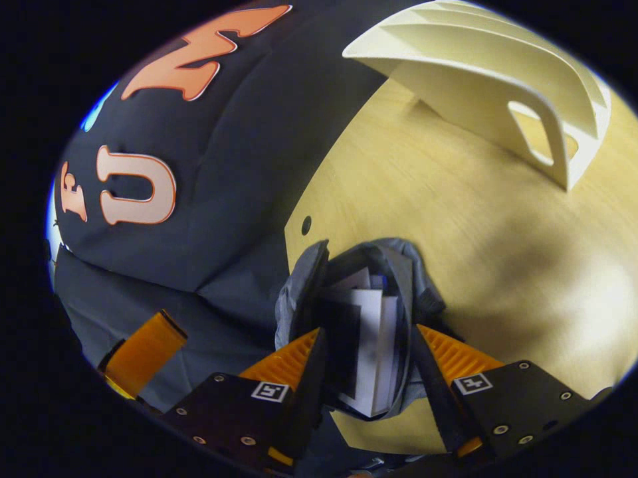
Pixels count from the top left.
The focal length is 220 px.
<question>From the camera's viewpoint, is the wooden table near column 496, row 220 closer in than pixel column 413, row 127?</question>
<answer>Yes</answer>
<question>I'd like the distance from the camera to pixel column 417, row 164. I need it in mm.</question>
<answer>265 millimeters</answer>
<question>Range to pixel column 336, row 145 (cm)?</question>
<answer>52.1 centimeters</answer>
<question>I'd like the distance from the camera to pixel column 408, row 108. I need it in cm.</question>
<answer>29.7 centimeters</answer>
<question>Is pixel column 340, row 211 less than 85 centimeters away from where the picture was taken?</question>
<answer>Yes</answer>
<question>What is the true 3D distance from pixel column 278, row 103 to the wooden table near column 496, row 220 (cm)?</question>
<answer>49.8 centimeters</answer>
